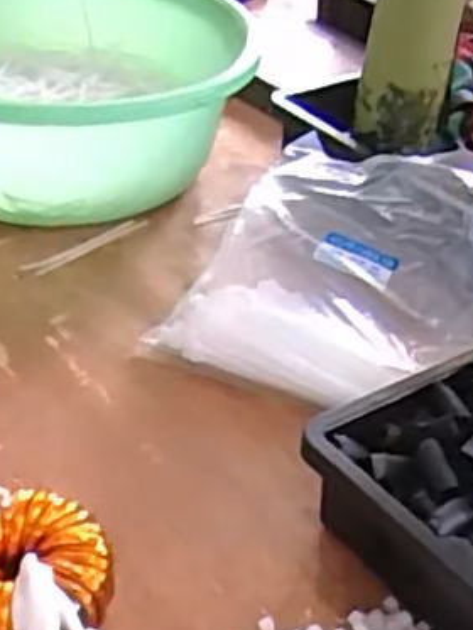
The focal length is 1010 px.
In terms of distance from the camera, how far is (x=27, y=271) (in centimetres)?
71.7

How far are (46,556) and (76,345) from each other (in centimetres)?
22.2

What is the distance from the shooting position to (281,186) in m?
0.72

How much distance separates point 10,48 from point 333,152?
29.5 centimetres

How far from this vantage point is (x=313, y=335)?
634 mm

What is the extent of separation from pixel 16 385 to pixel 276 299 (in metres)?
0.17

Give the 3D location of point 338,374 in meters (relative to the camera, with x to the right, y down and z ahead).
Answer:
(0.064, 0.037, 0.626)

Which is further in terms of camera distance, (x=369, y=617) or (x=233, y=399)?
(x=233, y=399)

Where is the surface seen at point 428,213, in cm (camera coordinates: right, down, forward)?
(13.2, -6.9, 69.3)

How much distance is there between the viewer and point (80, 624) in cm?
42.9

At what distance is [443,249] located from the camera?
673 mm

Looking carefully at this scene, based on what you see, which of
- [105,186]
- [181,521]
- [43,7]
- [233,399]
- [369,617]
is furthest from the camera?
[43,7]

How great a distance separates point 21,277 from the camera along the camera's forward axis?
0.70 m

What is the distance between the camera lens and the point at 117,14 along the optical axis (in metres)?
0.90

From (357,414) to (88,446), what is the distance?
0.16 m

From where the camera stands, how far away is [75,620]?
43.0 cm

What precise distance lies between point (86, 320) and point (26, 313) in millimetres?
39

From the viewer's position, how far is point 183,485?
0.56 meters

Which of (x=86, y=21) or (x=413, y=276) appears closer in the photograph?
(x=413, y=276)

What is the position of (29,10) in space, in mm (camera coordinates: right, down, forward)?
(-176, -258, 896)

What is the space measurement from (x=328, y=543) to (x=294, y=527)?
0.071ft

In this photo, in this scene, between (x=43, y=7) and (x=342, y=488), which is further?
(x=43, y=7)

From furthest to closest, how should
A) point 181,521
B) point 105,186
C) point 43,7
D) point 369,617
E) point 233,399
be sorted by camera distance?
1. point 43,7
2. point 105,186
3. point 233,399
4. point 181,521
5. point 369,617
